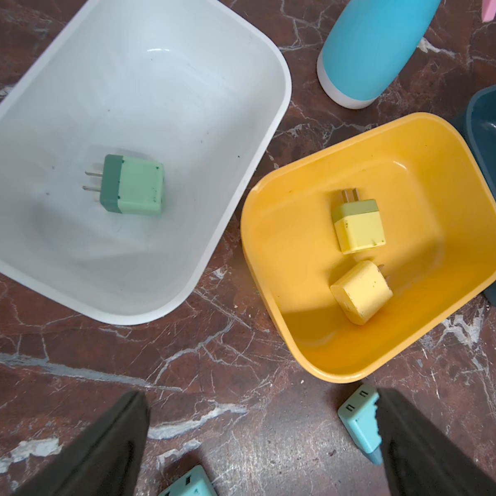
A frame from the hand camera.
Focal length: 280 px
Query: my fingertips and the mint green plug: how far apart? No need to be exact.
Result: 19 cm
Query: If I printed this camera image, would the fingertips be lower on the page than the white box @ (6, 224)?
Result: yes
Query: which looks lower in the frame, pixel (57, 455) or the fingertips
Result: pixel (57, 455)
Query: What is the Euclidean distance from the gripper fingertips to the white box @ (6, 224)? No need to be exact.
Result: 22 cm
